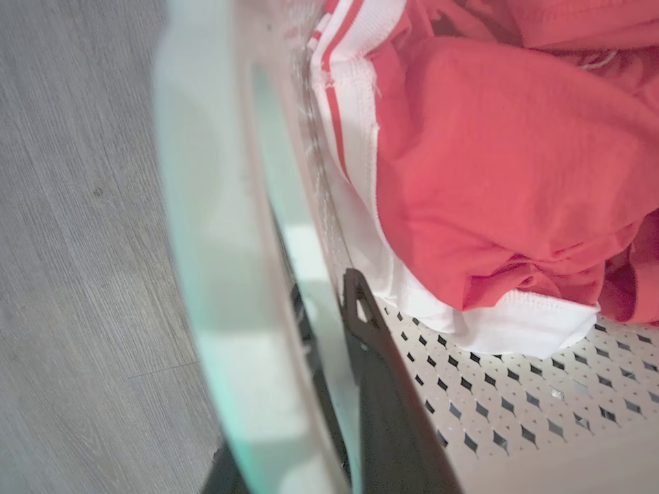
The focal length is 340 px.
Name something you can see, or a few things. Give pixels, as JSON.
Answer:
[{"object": "pale handle", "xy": [220, 261]}]

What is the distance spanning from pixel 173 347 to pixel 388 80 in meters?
0.431

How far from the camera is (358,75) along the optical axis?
11.2 centimetres

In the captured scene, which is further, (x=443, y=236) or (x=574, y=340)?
(x=574, y=340)

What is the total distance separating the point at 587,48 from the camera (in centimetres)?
11.4

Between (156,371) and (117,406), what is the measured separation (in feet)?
0.269

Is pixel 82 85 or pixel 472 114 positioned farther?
pixel 82 85

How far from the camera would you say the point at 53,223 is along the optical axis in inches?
15.16

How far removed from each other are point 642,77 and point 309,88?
12.4cm

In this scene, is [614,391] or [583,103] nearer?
[583,103]

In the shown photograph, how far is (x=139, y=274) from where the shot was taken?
16.01 inches

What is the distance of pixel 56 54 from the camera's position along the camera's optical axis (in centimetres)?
34.0

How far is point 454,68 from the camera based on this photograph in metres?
0.115

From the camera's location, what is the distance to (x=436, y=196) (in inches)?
5.06

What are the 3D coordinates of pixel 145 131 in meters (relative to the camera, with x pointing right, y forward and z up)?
(-0.199, 0.364, 0.125)

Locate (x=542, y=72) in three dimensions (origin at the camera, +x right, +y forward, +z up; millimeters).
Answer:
(76, 114, 63)

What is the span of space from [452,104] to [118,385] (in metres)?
0.520

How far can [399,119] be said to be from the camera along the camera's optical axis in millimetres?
120
